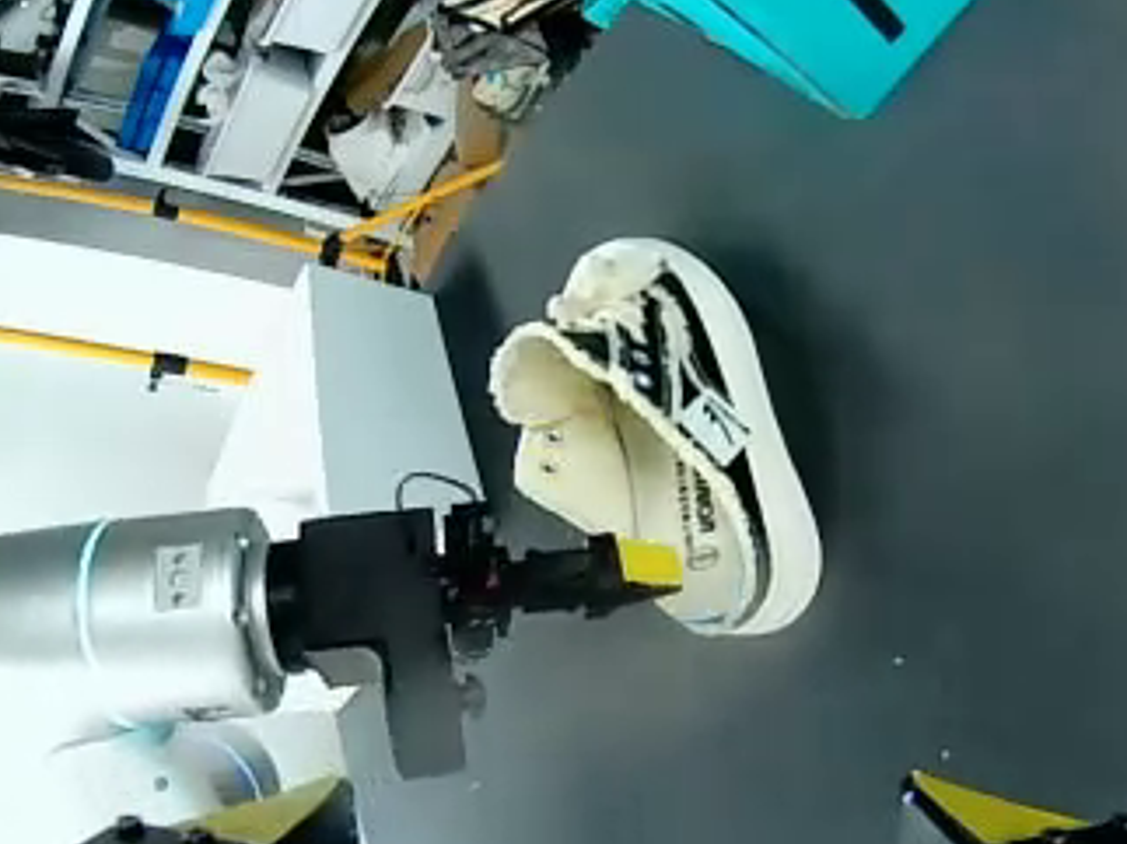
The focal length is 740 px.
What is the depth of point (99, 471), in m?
1.50
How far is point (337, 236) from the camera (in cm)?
200.7
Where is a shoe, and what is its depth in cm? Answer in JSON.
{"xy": [649, 418], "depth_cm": 34.7}
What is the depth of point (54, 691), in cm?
24.7
